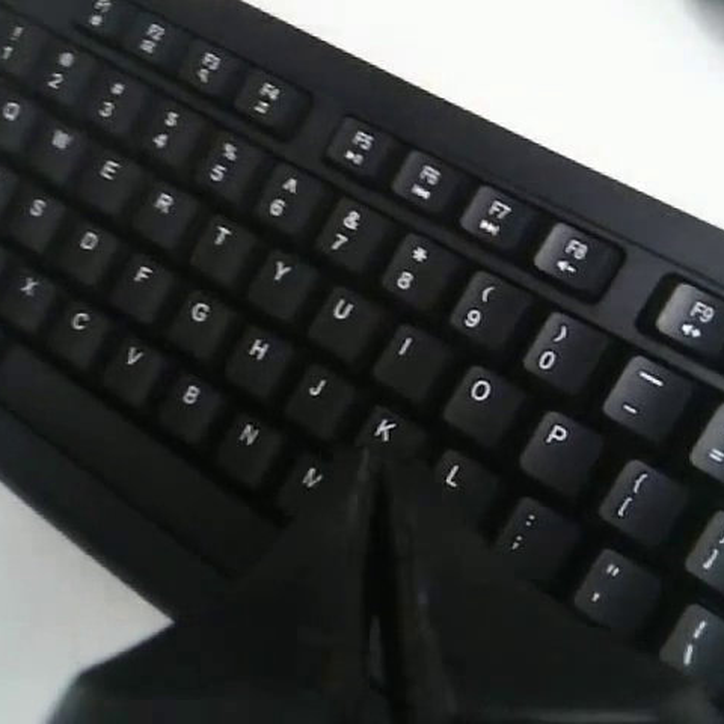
lateral gap from the jaws to the keyboard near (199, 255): left: 4.4 cm
the keyboard forward distance from tips along the tool axis: 8.5 cm
the keyboard vertical offset from gripper line, tool frame: up: 2.5 cm
